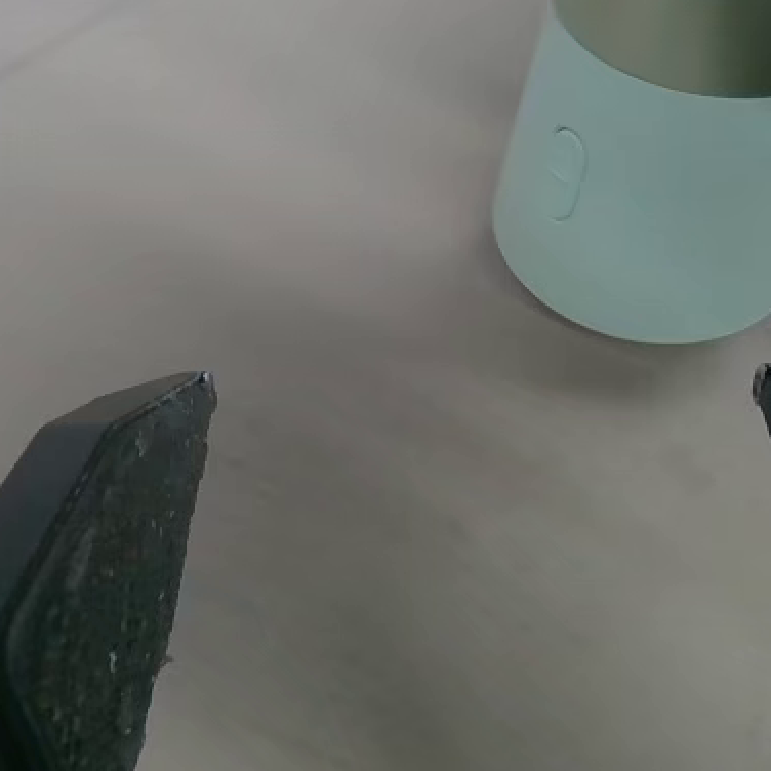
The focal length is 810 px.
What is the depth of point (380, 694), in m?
0.148
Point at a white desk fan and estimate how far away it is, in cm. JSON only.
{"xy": [657, 201], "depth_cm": 17.5}
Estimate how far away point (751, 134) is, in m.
0.163
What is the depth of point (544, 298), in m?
0.203
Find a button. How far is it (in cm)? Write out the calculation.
Location: (564, 181)
Opposite edges: (563, 218), (569, 130)
Apparent span = sqrt((569 - 563)^2 + (218 - 130)^2) = 88 px
Real span ≈ 2.0 cm
Distance = focal length * real span / apparent span = 810 * 2.0 / 88 = 18.4 cm
